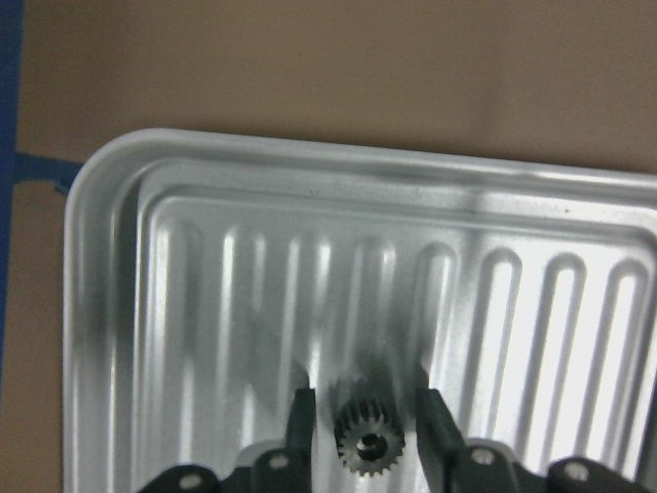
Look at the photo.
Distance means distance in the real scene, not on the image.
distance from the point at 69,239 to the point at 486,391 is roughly 138 mm
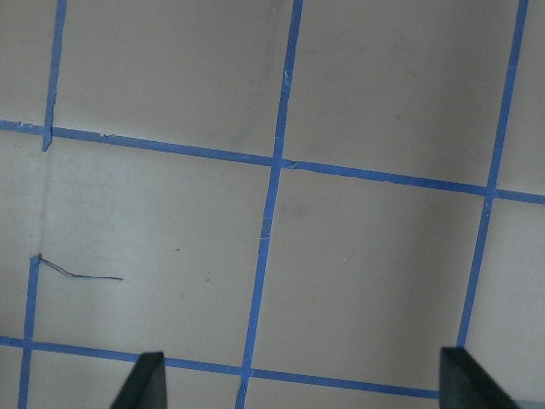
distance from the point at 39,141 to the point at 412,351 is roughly 473 mm
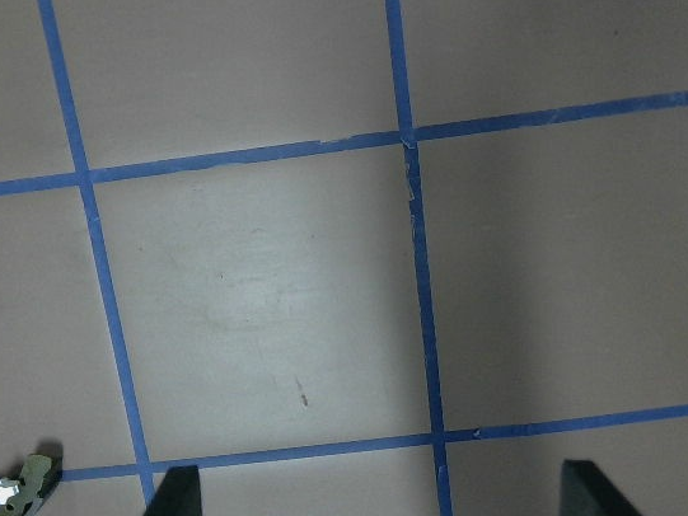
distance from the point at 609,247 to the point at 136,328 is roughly 363 mm
